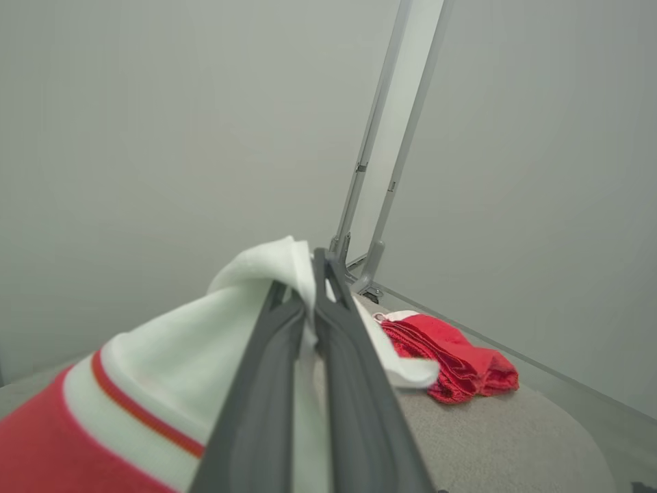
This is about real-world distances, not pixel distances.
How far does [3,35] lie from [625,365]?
1326 millimetres

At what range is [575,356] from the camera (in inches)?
34.68

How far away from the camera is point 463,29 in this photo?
0.85 meters

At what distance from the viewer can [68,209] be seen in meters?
0.48

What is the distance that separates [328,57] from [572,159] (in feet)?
2.06

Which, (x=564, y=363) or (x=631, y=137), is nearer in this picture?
(x=631, y=137)

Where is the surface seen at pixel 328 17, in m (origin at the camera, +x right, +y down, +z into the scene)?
(-0.001, -0.504, 0.716)

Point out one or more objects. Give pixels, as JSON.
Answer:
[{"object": "garment", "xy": [174, 370]}, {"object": "crumpled red cloth", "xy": [461, 356]}]

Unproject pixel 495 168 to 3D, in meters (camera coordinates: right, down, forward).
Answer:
(0.434, -0.204, 0.884)

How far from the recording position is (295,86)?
0.74m

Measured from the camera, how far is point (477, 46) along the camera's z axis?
2.760 feet

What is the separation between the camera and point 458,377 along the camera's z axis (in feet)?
1.33

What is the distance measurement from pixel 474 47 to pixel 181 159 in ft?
2.54

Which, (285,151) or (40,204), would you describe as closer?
(40,204)

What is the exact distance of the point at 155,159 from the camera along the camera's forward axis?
562 mm

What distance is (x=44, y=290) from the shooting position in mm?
501

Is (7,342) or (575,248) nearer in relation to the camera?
(7,342)

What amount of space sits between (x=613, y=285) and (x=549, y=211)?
0.745ft
